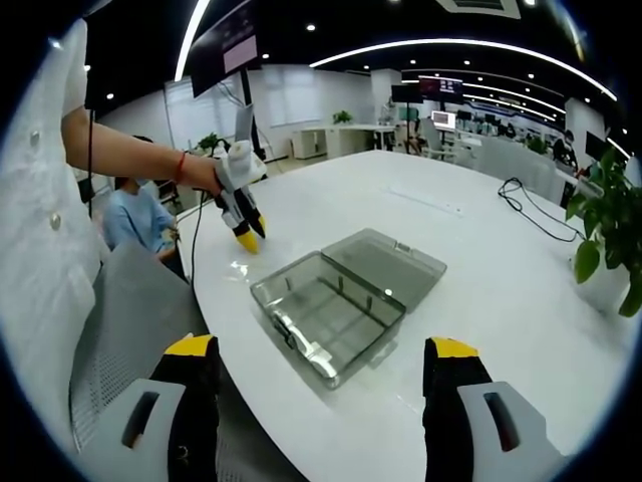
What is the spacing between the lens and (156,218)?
0.844 m

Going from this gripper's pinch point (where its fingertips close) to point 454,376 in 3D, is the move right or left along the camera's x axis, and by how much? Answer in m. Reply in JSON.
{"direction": "right", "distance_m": 0.070}

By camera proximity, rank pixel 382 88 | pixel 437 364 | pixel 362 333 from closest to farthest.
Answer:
pixel 437 364 → pixel 362 333 → pixel 382 88

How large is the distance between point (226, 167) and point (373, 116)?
7030 millimetres

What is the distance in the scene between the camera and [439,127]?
2061 mm

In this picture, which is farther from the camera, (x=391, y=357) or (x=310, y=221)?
(x=310, y=221)

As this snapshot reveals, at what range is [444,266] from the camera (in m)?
0.272

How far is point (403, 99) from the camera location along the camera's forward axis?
2869 millimetres

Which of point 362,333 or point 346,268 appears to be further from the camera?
point 346,268

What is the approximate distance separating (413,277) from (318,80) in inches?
247.37

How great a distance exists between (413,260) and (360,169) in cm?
64.1

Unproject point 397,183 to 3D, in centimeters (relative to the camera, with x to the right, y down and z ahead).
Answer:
(25.8, -21.2, 66.8)

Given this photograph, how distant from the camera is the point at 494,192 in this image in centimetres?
58.0

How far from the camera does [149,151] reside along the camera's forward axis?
0.236m

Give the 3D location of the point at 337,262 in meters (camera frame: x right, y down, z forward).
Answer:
(0.023, 0.025, 0.313)

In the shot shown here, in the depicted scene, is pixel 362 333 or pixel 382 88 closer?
pixel 362 333

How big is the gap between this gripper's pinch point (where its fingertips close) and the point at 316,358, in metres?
0.114

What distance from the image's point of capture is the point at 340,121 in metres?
3.995

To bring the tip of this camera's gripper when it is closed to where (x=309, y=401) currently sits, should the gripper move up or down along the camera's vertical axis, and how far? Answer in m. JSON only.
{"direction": "down", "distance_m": 0.098}

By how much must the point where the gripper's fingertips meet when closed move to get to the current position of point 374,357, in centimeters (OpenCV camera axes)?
(5.0, 5.4, 6.6)

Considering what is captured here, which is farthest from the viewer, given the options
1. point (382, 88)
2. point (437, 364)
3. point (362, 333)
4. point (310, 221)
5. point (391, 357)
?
point (382, 88)

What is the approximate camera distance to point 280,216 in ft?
1.741

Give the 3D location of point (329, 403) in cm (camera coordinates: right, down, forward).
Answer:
(0.8, 15.9, 17.1)

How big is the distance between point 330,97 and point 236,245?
6150 mm

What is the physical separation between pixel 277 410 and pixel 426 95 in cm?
298.9

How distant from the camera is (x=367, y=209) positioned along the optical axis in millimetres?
518

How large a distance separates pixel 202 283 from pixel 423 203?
1.837ft
